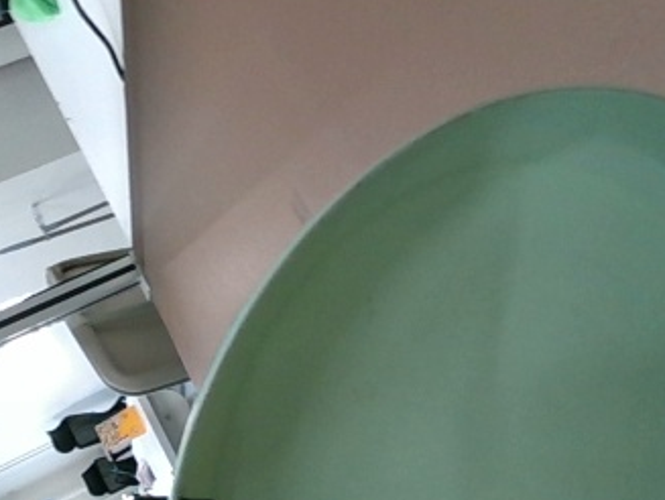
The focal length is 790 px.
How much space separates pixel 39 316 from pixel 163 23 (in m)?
0.677

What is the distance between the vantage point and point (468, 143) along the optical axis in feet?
0.512

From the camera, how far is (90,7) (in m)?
0.762

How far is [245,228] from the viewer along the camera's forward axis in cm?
61.1

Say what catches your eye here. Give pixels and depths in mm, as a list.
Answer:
- green plate (519, 401): 190 mm

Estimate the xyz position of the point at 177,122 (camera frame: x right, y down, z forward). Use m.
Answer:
(-0.130, -0.107, 0.652)

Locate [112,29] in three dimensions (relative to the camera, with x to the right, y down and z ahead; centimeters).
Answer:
(-20.9, -21.1, 72.9)

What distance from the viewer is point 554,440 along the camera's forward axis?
0.196 metres

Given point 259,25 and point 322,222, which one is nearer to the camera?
point 322,222

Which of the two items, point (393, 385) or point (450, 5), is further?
point (450, 5)

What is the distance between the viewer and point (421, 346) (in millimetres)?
176

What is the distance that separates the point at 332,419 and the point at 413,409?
2.0cm

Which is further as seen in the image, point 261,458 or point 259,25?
point 259,25

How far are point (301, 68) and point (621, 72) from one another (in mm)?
203

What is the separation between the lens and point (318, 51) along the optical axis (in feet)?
1.250

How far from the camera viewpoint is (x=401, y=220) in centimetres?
16.0

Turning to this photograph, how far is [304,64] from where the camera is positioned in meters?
0.400

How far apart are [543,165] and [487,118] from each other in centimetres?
2.1
